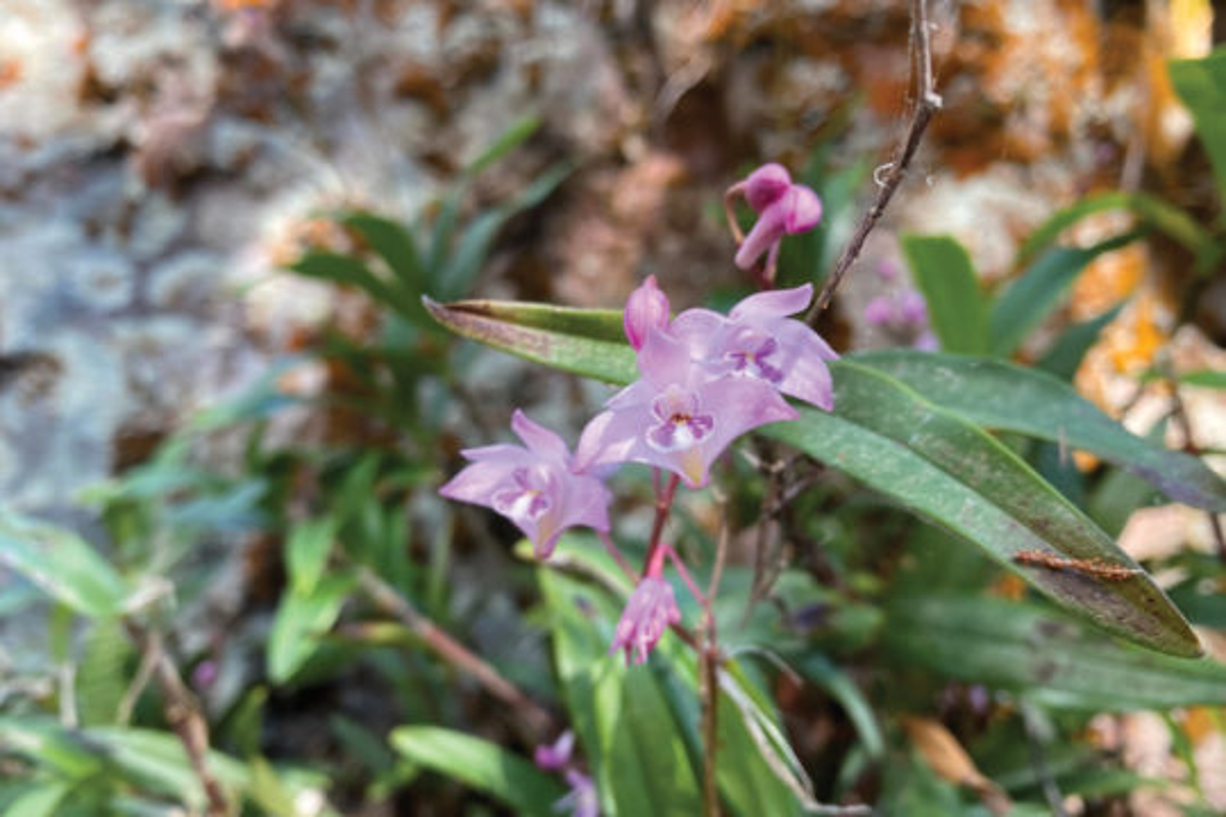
Estimate the actual length of the flower cluster @ [668, 411]. I need it in millimetres.

53 mm

What would you say the width of the pink orchid flower @ [677, 414] is? I need it in millimetres.

23 mm

How distant is the flower stem @ [661, 516] from the flower cluster @ [668, 411]? I need it in millimetres.

19 mm

